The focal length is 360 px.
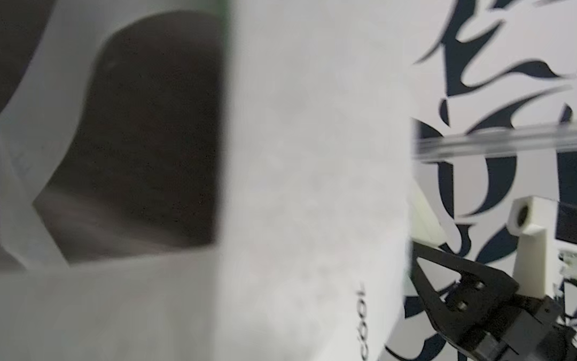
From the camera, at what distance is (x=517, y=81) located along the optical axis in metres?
0.589

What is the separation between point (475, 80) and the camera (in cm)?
58.8

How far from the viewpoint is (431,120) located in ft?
2.292

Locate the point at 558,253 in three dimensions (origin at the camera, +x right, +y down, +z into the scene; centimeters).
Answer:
(21.2, 5.5, 30.0)

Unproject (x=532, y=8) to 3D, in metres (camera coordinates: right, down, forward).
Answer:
(0.281, -0.185, 0.461)

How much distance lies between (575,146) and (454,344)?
0.577 metres

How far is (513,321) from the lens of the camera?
0.871 ft

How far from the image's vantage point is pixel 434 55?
21.15 inches

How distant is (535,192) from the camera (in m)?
0.698

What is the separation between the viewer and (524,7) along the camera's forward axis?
0.461 meters

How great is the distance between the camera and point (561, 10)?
1.526 feet

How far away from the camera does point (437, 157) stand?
2.503 feet

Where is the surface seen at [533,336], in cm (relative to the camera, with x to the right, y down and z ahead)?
(17.2, 10.4, 26.1)
